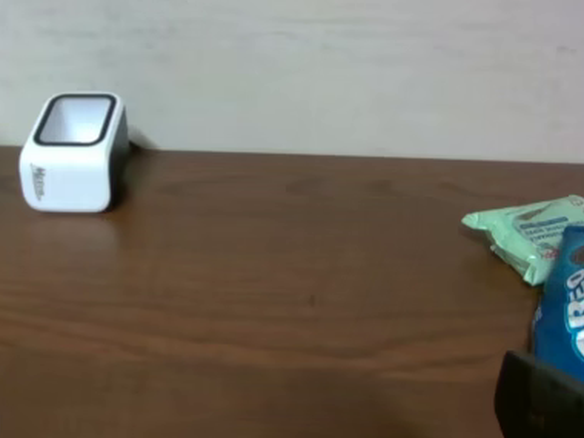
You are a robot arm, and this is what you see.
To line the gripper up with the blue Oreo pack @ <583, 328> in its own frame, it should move 0.214 meters right and 0.112 meters down.
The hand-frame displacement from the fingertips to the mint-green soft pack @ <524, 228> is 0.238 meters right, 0.100 meters down and 0.299 meters forward.
